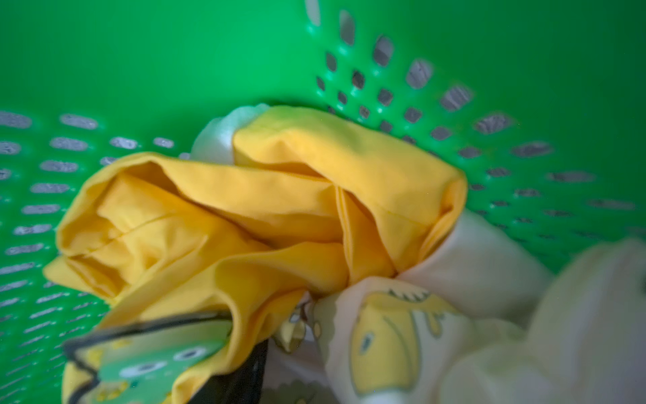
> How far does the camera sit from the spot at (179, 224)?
7 centimetres or so.
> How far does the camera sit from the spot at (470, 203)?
7 centimetres or so.
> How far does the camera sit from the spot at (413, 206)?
7 centimetres or so.
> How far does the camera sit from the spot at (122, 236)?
8 centimetres or so.
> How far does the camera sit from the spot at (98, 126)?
7 centimetres or so.
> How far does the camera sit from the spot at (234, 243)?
8 centimetres or so.
